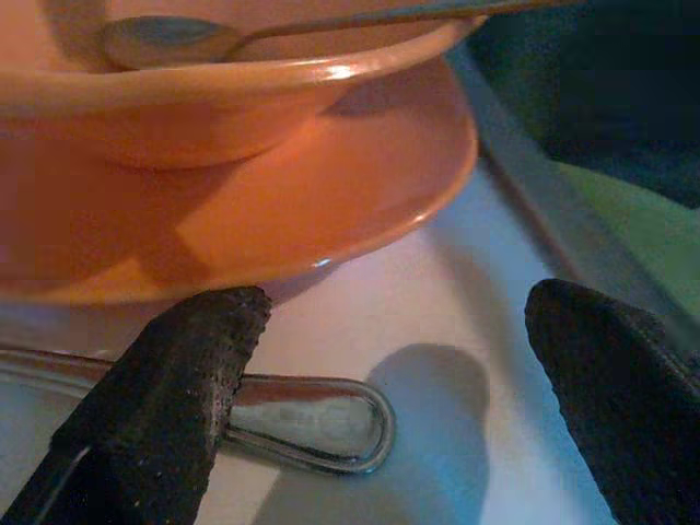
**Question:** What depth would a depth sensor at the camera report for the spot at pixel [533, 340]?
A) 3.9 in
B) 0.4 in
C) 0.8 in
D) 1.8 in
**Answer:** A

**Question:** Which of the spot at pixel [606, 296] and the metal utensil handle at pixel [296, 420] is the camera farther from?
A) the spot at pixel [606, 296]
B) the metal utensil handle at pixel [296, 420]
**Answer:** B

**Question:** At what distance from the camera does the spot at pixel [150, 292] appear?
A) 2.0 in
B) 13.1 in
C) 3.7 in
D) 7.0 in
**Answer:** C

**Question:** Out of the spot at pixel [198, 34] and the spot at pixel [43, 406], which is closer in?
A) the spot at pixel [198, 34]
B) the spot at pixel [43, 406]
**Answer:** B

